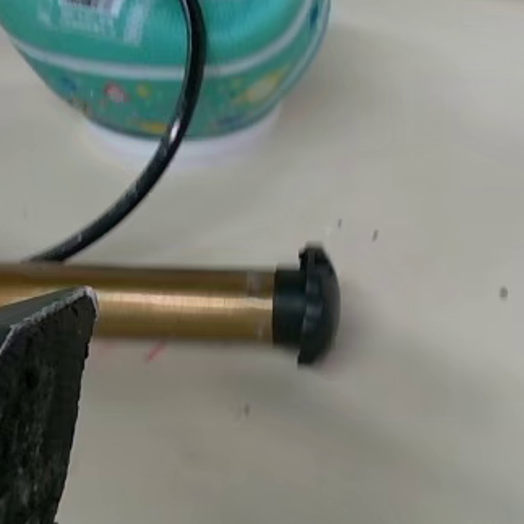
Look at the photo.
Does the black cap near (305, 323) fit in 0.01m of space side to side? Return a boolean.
False
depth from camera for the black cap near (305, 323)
22.0cm.
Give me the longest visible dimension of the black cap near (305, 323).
4.2cm.
